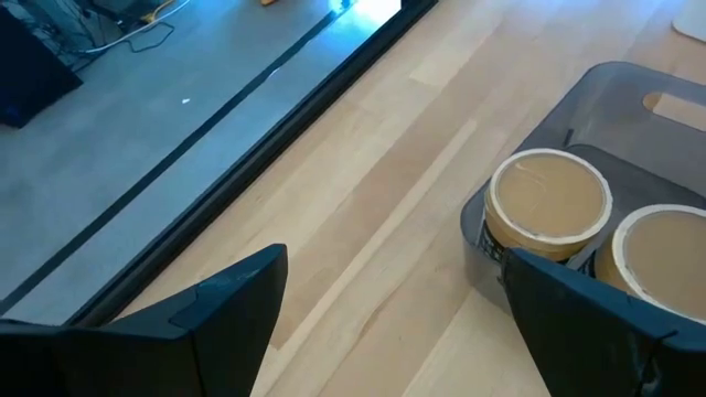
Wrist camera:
Relative to the jaws, the side-to-side position of the tan lid at <655, 266> is 0.124 m right.
For the fingertips to be even with the tan lid at <655, 266>, the arm must advance 0.043 m.
For the arm to point straight at the tan lid at <655, 266>, its up/down shift in the gripper's own frame is 0.026 m down.
